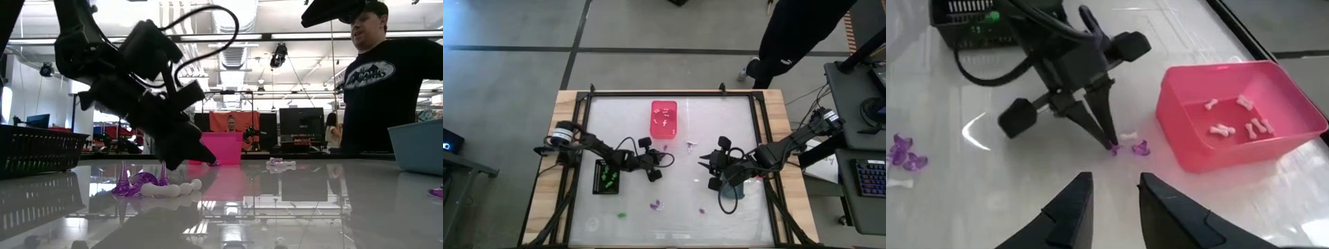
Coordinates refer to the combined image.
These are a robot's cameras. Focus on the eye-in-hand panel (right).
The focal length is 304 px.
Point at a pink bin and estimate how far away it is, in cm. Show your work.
Position in the image: (1235, 121)
Endpoints: (1159, 125), (1305, 96)
Apparent size = sqrt((1305 - 1159)^2 + (125 - 96)^2) = 149 px
True size ≈ 19.6 cm
Depth = focal length * true size / apparent size = 304 * 19.6 / 149 = 40.0 cm
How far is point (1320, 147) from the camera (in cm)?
43.8
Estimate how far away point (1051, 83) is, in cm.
31.8
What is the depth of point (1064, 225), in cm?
6.8
